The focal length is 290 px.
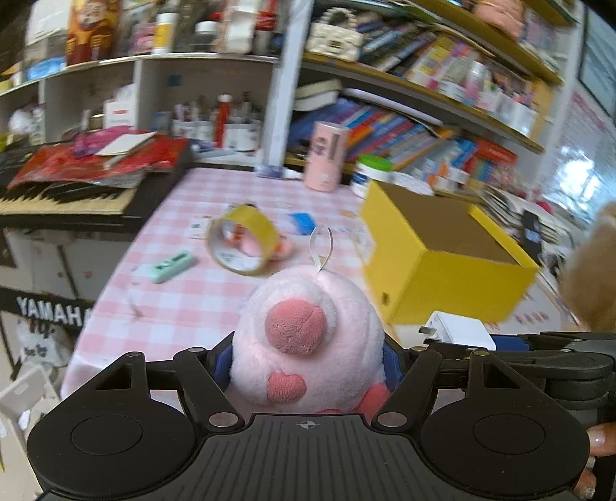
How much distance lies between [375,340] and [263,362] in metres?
0.046

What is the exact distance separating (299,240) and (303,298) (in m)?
0.373

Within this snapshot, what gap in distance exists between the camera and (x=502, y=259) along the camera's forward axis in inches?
16.35

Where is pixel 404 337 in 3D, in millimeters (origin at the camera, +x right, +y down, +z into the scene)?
(120, 90, 343)

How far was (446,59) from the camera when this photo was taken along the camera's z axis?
24.31 inches

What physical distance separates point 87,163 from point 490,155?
1.202 metres

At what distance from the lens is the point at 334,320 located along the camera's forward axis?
0.108 meters

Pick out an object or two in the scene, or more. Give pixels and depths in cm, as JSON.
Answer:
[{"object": "pink checked table", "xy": [185, 301], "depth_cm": 32.0}, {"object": "pink plush toy", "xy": [308, 339], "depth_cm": 10.0}]

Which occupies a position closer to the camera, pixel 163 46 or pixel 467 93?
pixel 163 46

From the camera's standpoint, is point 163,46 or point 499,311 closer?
point 499,311

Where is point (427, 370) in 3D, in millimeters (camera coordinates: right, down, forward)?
(37, 33, 82)

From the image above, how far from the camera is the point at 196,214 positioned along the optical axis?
1.584 ft

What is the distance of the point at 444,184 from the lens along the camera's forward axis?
81.2 centimetres

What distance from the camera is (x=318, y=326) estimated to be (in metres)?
0.102

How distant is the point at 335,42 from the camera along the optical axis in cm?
53.1

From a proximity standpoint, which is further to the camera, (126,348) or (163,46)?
(163,46)

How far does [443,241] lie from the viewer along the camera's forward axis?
54.0 cm

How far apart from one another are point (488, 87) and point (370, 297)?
78.1 centimetres
